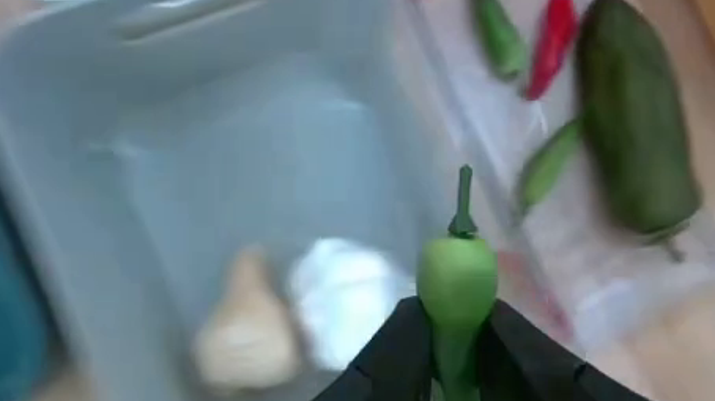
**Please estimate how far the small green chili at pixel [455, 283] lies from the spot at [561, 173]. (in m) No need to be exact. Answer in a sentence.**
The vector from the small green chili at pixel [455, 283] to the spot at [561, 173] has a length of 0.19 m.

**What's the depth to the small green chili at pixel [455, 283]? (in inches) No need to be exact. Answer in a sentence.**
The range from the camera to the small green chili at pixel [455, 283] is 4 in.

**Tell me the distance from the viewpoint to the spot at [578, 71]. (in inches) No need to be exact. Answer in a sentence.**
The z-distance from the camera to the spot at [578, 71] is 10 in.

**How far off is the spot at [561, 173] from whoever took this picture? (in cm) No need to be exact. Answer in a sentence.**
Relative to the camera, the spot at [561, 173] sits at a depth of 26 cm.

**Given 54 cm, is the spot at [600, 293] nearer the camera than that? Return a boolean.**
true

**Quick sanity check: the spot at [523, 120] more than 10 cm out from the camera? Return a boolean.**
true

